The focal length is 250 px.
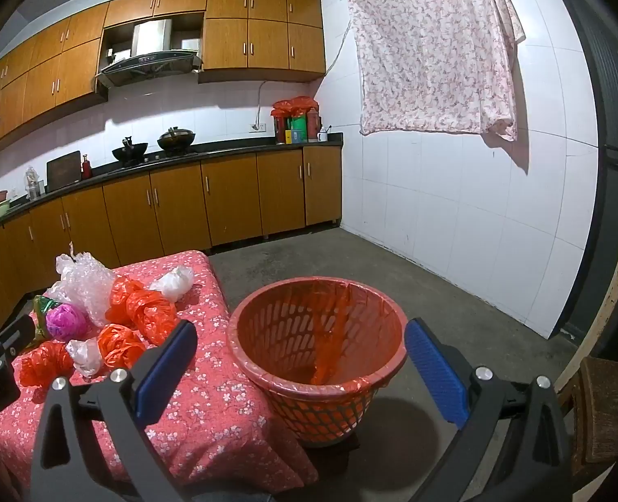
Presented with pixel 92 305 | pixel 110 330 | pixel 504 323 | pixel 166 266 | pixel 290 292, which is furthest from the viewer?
pixel 504 323

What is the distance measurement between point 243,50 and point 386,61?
1130 millimetres

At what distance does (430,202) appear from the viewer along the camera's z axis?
4.433 feet

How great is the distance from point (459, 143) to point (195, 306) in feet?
4.488

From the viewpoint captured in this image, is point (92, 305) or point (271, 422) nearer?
point (271, 422)

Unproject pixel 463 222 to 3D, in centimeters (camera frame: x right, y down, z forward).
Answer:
(84.0, -15.3, 117.2)

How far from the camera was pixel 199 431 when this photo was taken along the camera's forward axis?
7.56 inches

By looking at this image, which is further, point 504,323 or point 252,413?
point 504,323

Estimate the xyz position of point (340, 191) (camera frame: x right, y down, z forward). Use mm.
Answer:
(278, -521, 2143)

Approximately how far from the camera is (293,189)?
6.353ft

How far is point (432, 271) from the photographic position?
57.19 inches

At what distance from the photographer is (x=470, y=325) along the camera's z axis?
0.965m

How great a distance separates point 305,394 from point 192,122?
2.298 metres

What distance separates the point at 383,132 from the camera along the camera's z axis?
1.534 meters

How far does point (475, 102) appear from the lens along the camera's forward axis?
87.7 centimetres

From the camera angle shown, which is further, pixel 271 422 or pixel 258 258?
pixel 258 258

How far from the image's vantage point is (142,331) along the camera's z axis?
0.980 feet

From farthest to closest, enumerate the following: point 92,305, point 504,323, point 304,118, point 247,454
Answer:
point 304,118, point 504,323, point 92,305, point 247,454

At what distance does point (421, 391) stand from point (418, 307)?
526mm

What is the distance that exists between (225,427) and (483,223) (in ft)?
4.400

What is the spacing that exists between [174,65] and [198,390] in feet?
7.312

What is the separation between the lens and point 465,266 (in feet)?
3.967

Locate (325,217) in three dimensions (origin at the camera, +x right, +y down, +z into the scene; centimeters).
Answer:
(14.8, -29.2, 217.4)
